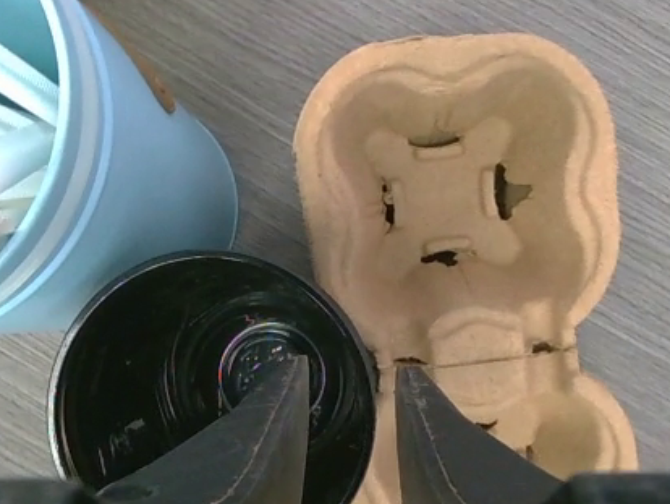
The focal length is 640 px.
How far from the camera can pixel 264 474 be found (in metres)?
0.08

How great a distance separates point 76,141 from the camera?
157 millimetres

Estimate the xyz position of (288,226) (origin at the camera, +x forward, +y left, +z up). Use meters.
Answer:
(0.290, 0.021, 0.011)

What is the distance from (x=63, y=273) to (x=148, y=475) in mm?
102

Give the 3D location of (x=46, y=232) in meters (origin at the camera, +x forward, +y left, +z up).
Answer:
(0.151, 0.068, 0.004)

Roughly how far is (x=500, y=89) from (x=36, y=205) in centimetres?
15.1

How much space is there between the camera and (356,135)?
8.83 inches

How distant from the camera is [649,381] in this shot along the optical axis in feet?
0.90

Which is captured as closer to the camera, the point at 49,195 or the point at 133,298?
the point at 49,195

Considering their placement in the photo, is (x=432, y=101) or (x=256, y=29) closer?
(x=432, y=101)

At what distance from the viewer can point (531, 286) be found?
0.23 m

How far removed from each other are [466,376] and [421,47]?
11.0 centimetres

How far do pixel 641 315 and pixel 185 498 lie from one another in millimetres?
257

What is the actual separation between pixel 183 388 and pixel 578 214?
0.15 meters

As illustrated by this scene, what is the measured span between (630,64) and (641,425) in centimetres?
16.2

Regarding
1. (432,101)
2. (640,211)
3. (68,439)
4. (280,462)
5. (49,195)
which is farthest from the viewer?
(640,211)

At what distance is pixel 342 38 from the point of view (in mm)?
295

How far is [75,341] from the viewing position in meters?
0.17

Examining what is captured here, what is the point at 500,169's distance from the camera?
249mm

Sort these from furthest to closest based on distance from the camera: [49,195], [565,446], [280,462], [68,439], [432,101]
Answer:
[565,446]
[432,101]
[68,439]
[49,195]
[280,462]

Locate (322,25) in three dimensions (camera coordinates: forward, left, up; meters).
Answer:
(0.296, 0.005, 0.102)

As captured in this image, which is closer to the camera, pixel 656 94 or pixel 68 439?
pixel 68 439

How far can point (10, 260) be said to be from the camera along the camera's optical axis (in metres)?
0.15
